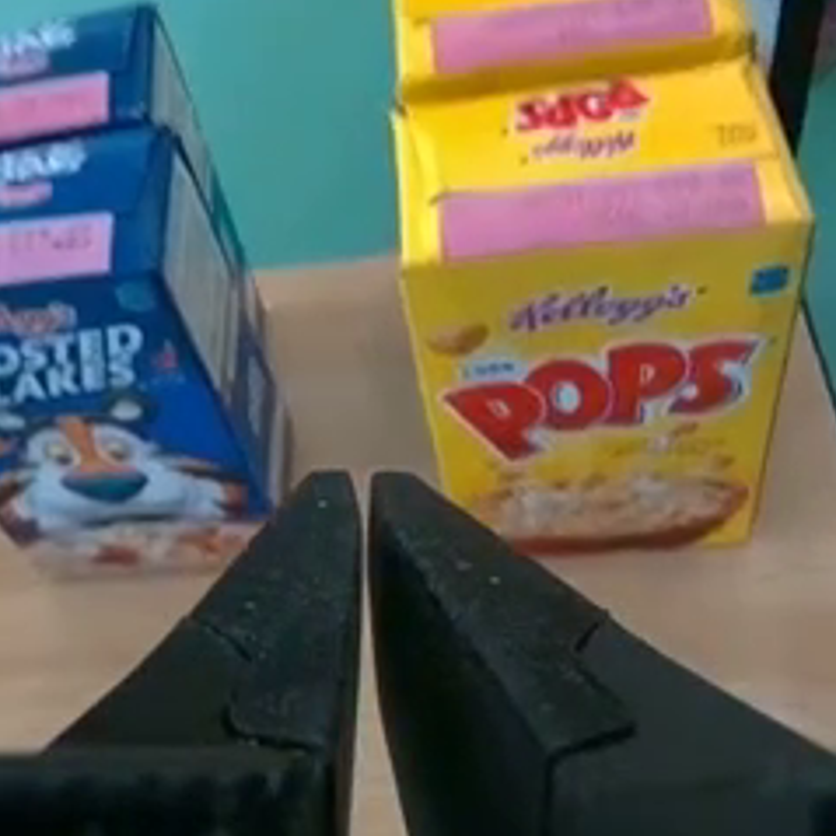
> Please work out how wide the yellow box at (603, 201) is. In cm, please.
approx. 6.9 cm
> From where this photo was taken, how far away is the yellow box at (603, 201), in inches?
approx. 7.7 in
